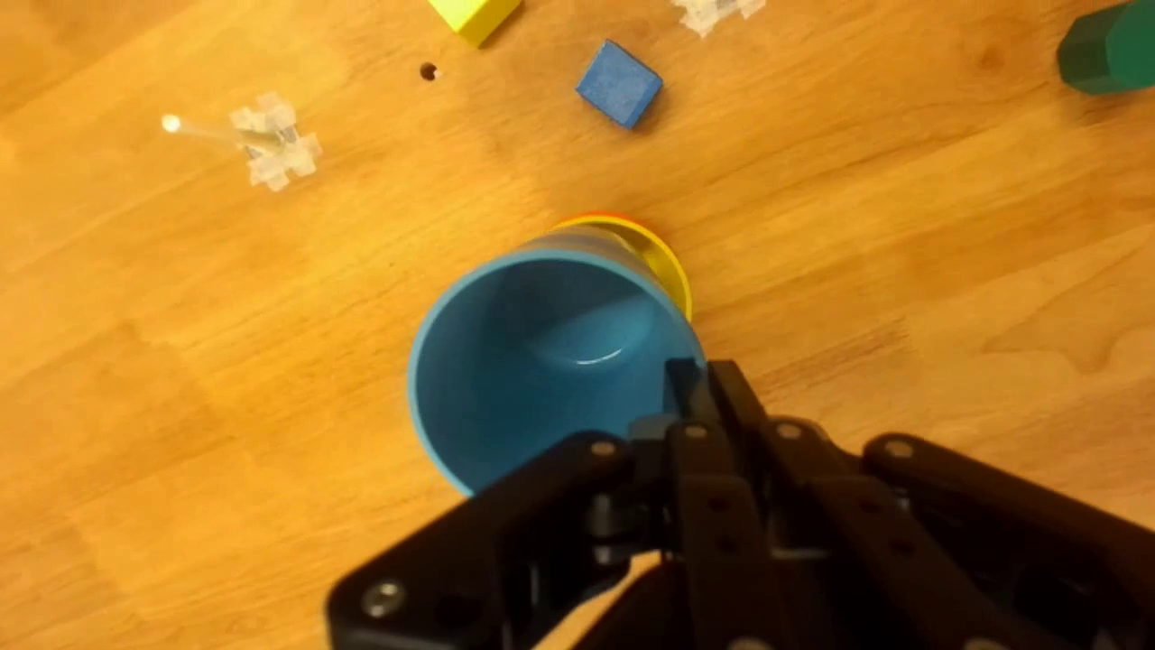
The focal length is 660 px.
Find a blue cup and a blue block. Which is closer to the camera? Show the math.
Blue cup: at (551, 335), depth ≈ 24.5 cm
Blue block: at (619, 87), depth ≈ 32.1 cm
Compare the depths: 24.5 < 32.1
Answer: blue cup
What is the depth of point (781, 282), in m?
0.37
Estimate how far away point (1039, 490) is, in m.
0.11
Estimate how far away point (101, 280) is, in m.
0.41
